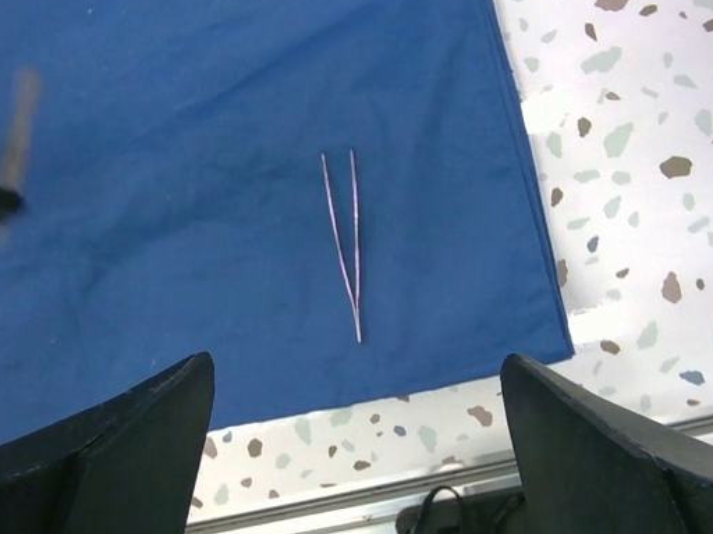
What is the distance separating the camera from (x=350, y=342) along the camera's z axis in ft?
1.315

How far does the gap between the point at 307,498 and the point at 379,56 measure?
33.4 centimetres

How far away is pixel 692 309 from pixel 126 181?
0.414 metres

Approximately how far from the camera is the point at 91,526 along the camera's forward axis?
3.17 inches

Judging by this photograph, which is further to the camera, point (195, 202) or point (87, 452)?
point (195, 202)

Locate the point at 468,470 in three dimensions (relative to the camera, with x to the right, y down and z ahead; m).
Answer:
(0.083, 0.152, 0.398)

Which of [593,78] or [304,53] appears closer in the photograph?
[593,78]

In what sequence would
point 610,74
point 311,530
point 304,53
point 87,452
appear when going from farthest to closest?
1. point 311,530
2. point 304,53
3. point 610,74
4. point 87,452

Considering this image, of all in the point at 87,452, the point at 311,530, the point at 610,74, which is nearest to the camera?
the point at 87,452

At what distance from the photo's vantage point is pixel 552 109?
0.370 meters

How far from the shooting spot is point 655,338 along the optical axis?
36.7 centimetres

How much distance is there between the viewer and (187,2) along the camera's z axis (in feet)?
1.338

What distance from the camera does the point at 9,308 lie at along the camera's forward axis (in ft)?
1.493

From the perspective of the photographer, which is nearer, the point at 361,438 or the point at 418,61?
the point at 418,61

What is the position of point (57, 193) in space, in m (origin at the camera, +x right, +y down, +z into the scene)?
(-0.234, -0.057, 0.432)

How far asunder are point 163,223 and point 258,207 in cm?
7.6

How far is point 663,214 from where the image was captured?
14.20 inches

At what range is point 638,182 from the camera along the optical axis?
36.2 centimetres

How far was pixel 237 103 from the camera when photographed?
1.311 ft

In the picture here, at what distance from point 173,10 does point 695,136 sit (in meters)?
0.372

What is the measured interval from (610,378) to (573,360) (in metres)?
0.028

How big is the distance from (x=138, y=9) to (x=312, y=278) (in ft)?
0.782

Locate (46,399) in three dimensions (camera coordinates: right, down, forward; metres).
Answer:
(-0.263, 0.113, 0.458)
